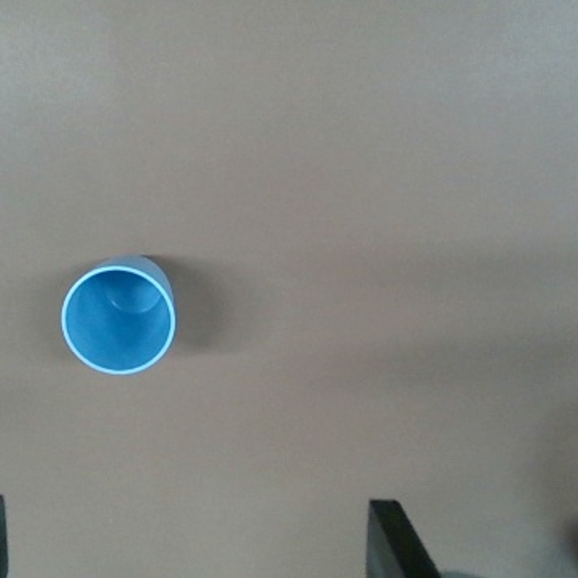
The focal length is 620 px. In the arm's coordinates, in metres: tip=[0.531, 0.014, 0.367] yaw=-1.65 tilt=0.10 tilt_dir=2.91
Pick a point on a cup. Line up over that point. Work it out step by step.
Cup: pixel (118, 319)
Where the gripper would land: (223, 266)
Error right in the image: about -0.089 m
Error up in the image: about -0.042 m
Image right, in the arm's axes = (cos(yaw), sin(yaw)) = (cos(-1.65), sin(-1.65)) = (-0.079, -0.997)
Image up, in the arm's axes = (-sin(yaw), cos(yaw)) = (0.997, -0.079)
Move = error right * image right + error up * image up = -0.089 * (-0.079, -0.997) + (-0.042) * (0.997, -0.079) = (-0.035, 0.092) m
Target = tip + move = (0.531, 0.014) + (-0.035, 0.092) = (0.496, 0.106) m
Distance to move = sqrt((-0.035)^2 + 0.092^2) = 0.098 m
Lined up before moving (within 0.02 m)? 0.098 >= 0.02, so no
